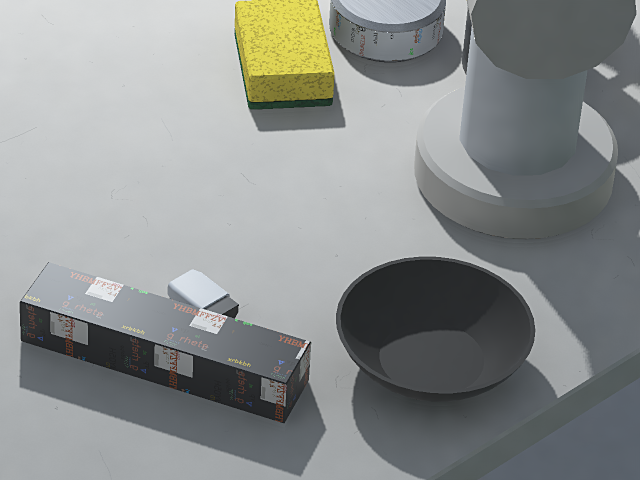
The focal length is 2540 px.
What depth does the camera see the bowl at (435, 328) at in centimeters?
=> 165 centimetres.
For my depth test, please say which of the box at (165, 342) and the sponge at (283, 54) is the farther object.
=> The sponge.
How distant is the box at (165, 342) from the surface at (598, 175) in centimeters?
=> 34 centimetres.
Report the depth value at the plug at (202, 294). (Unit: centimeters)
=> 165 centimetres.
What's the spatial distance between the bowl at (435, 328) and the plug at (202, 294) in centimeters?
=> 15 centimetres.
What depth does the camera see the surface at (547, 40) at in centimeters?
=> 162 centimetres.
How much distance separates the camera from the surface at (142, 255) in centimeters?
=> 169 centimetres.
